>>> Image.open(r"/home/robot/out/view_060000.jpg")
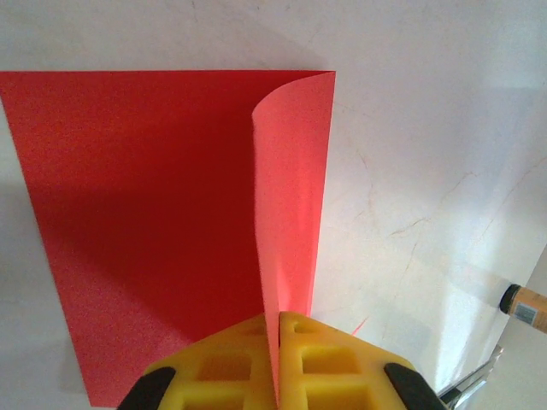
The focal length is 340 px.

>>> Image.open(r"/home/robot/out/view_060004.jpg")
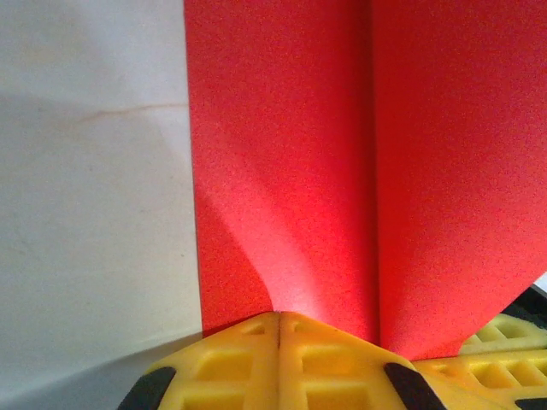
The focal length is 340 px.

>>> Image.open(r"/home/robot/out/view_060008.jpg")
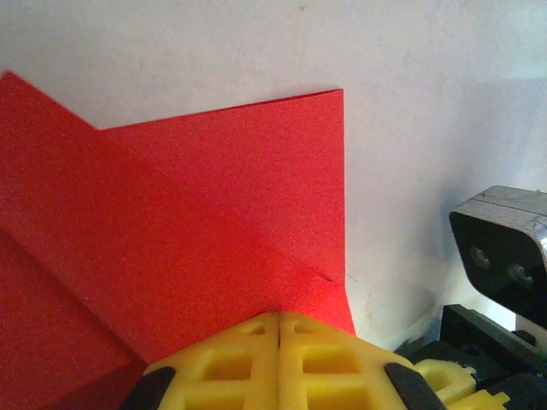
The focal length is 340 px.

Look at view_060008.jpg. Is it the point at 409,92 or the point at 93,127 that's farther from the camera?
The point at 409,92.
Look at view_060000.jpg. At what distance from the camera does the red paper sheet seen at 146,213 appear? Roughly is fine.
Approx. 10 centimetres.
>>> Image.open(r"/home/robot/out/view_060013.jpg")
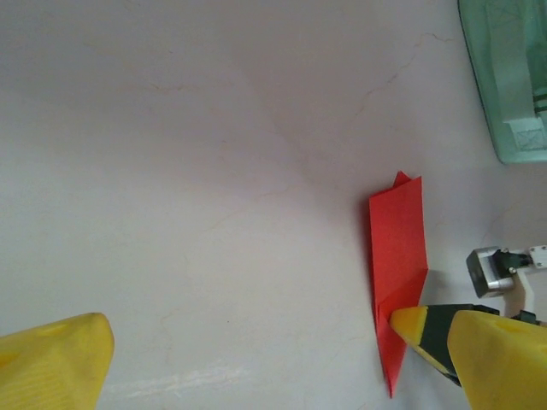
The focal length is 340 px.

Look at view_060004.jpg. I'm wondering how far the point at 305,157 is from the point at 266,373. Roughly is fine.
Approx. 5 centimetres.
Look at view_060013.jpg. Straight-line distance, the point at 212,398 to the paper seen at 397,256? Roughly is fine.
Approx. 21 centimetres.
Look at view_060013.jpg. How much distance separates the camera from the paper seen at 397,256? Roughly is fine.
Approx. 33 centimetres.
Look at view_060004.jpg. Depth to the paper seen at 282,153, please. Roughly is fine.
Approx. 8 centimetres.
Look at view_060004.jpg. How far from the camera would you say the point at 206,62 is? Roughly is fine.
Approx. 6 centimetres.
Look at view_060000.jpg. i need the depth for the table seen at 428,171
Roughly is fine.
Approx. 20 centimetres.
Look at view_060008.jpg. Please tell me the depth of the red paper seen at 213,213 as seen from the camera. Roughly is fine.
Approx. 7 centimetres.
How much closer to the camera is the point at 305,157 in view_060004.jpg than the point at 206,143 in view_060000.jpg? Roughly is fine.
2 centimetres.
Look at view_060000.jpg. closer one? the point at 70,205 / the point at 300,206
The point at 70,205.
